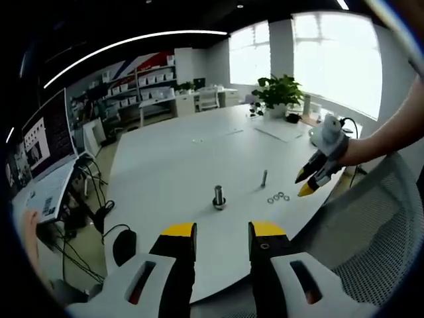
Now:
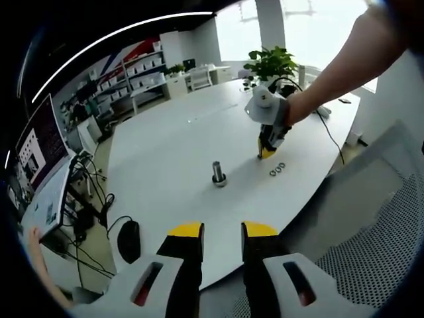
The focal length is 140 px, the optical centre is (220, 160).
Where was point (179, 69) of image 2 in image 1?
[189, 87]
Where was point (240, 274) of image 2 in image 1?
[232, 292]
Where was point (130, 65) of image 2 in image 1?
[142, 74]
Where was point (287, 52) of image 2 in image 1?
[294, 81]
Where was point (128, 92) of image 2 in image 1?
[137, 101]
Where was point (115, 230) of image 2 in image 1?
[111, 237]
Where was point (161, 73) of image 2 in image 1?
[172, 88]
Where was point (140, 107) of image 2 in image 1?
[146, 119]
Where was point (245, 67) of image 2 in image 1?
[253, 93]
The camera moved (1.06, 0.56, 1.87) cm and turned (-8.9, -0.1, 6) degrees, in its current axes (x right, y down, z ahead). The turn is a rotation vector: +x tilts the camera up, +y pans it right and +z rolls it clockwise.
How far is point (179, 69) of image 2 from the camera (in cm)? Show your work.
Match in image 1: (189, 87)
Lens distortion: too large to triangulate
Depth ~ 289.0 cm
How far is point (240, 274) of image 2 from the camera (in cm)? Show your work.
Match in image 1: (232, 292)
Lens distortion: too large to triangulate
Depth ~ 19.7 cm
